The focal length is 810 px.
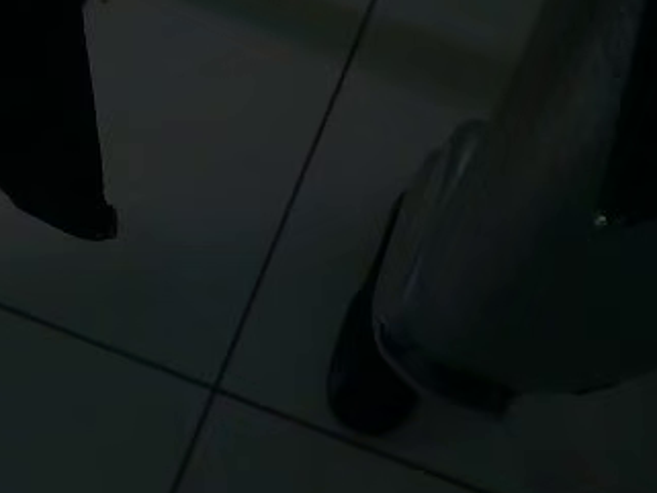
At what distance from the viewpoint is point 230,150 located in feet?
1.982

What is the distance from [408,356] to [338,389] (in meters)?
0.272

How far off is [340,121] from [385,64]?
5.7cm

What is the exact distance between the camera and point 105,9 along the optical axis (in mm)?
633

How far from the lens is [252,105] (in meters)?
0.614

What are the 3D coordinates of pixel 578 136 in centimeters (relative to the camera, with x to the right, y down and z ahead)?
(4.4, -1.9, 14.7)

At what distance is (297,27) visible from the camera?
631mm

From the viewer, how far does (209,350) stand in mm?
564

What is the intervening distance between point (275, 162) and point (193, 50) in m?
0.110

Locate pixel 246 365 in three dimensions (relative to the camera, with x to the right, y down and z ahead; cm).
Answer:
(-5.7, 8.3, 56.3)

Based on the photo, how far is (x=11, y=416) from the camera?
1.804 feet

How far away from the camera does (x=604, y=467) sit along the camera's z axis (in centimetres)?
54.5

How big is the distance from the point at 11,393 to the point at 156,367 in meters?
0.104

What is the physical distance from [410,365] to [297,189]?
0.330 meters

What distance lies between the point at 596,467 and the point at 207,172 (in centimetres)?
34.2

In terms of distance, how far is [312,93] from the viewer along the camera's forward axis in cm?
61.7

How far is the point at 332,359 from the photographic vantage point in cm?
56.0

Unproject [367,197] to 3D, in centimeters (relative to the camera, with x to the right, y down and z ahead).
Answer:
(2.8, -3.5, 59.5)
